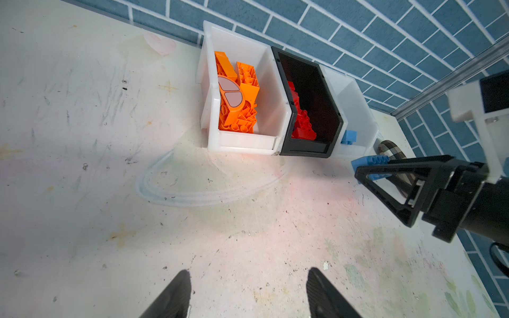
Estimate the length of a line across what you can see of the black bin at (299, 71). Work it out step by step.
Physical size ≈ 18.6 cm
Opposite edges: (305, 59), (313, 156)
Size in the image = sqrt((313 - 305)^2 + (156 - 59)^2) = 97 px
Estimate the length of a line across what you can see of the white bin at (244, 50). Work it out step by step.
Physical size ≈ 18.7 cm
Opposite edges: (240, 152), (247, 37)
Size in the image = sqrt((247 - 240)^2 + (152 - 37)^2) = 115 px
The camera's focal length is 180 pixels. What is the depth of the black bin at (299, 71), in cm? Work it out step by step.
Distance = focal length * physical size / size in the image = 180 * 18.6 / 97 = 34.5 cm
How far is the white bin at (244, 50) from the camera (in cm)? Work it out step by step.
Distance = focal length * physical size / size in the image = 180 * 18.7 / 115 = 29.3 cm
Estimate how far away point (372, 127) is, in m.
0.385
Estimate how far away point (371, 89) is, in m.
0.581
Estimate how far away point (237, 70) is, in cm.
29.8
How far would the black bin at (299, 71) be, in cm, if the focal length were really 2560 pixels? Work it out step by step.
Distance = focal length * physical size / size in the image = 2560 * 18.6 / 97 = 490.9 cm
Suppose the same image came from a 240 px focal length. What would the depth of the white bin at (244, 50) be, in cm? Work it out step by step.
Distance = focal length * physical size / size in the image = 240 * 18.7 / 115 = 39.0 cm
